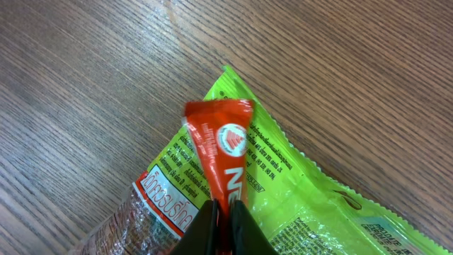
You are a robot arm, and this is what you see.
What side-to-side motion aligns the claw with the green packet? (Unit: cm) -> 4.5 centimeters to the right.
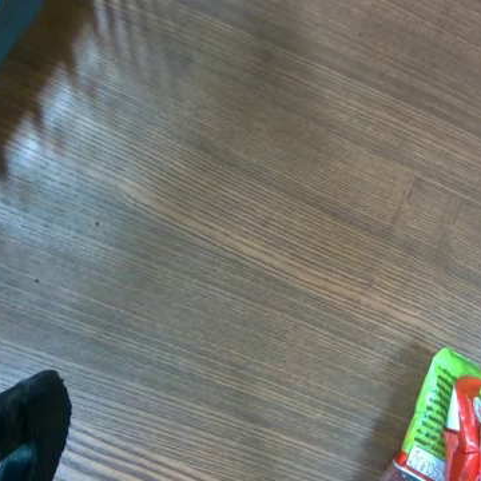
What side-to-side motion aligns the claw with the pale green packet? (Unit: cm) -> 7.9 centimeters to the right.
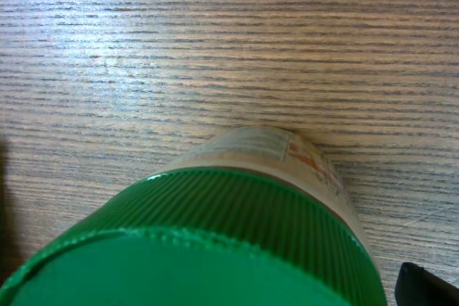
What side-to-side motion aligns the claw with the green cap at (212,253)? (Unit: cm) -> 0.5 centimeters to the left.
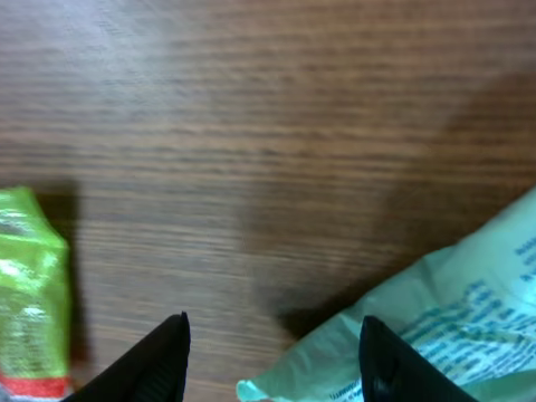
What side-to-side motion aligns the claw with the green packet at (509,306)? (Unit: cm) -> 6.2 centimeters to the right.
